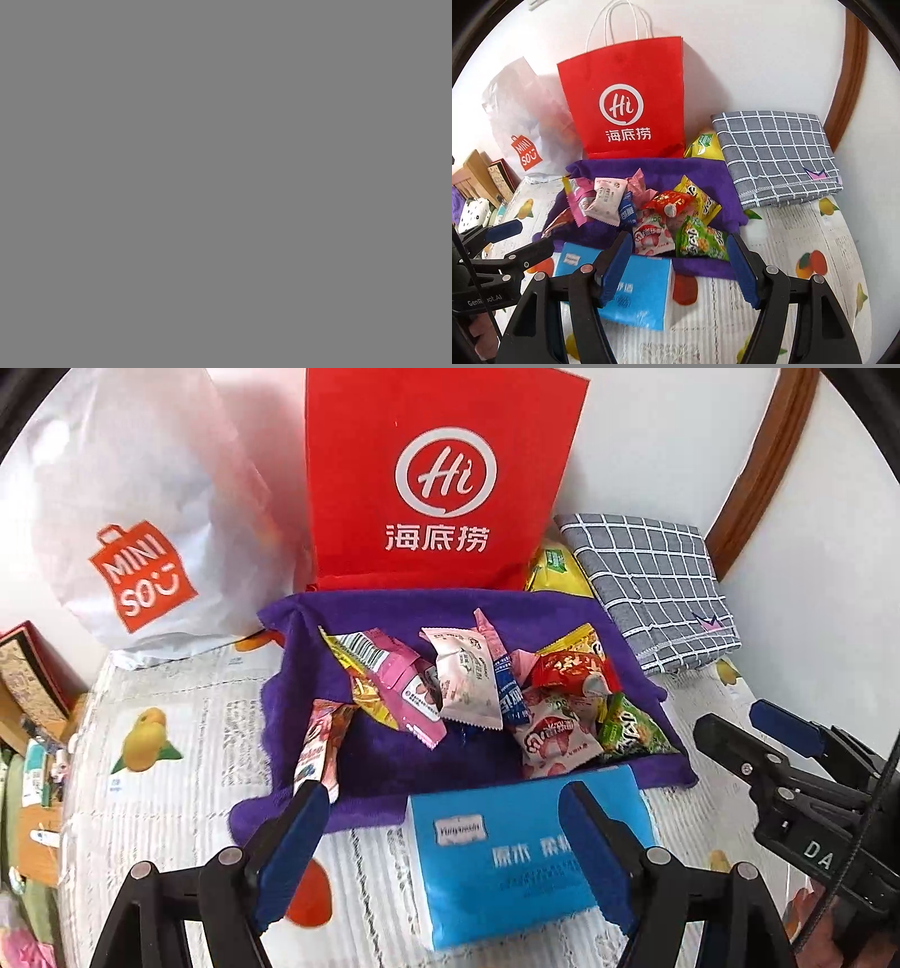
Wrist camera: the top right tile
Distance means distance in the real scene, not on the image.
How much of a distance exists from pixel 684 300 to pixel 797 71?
53.6 centimetres

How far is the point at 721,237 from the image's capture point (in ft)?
0.737

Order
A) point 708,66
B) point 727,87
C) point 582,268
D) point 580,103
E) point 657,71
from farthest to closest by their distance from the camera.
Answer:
point 727,87, point 708,66, point 580,103, point 657,71, point 582,268

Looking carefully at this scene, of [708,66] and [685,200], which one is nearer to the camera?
[685,200]

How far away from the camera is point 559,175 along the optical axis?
359 millimetres

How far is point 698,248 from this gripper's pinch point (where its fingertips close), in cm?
9.2

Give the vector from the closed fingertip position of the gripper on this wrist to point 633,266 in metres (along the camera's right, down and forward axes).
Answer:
(-0.054, 0.050, 0.050)

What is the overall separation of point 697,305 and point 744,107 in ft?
1.391

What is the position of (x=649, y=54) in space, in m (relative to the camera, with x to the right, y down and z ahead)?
(-0.046, -0.211, 0.204)

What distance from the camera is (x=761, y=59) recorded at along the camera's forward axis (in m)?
0.273

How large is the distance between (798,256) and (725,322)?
0.162 meters

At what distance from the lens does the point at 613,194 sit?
0.242 meters

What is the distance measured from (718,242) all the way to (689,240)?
0.038m

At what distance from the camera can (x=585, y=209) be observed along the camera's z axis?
0.227m

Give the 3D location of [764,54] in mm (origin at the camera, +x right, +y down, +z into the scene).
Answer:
(191, -306, 262)

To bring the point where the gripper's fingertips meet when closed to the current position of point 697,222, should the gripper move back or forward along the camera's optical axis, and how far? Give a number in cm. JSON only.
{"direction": "forward", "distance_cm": 10.0}

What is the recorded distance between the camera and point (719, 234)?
0.225 m

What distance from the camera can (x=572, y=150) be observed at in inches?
13.49

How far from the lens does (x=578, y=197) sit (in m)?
0.237

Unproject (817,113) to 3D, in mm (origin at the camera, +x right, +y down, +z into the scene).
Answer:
(411, -228, 352)

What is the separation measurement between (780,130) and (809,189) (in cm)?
15.7

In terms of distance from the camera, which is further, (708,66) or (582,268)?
(708,66)

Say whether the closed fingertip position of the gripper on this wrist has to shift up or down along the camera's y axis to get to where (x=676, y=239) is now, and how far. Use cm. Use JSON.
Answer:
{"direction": "down", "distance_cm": 3.0}

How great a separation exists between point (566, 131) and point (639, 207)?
0.844 feet

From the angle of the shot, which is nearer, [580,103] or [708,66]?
[580,103]

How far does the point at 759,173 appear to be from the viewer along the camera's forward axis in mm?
304

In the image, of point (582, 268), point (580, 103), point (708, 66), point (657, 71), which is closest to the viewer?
point (582, 268)
